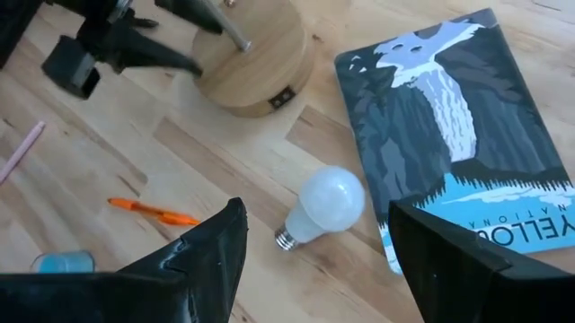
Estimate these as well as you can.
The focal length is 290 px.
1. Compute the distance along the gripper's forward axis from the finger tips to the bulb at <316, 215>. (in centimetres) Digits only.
11.1
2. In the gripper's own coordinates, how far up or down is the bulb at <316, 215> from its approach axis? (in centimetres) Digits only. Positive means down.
6.8
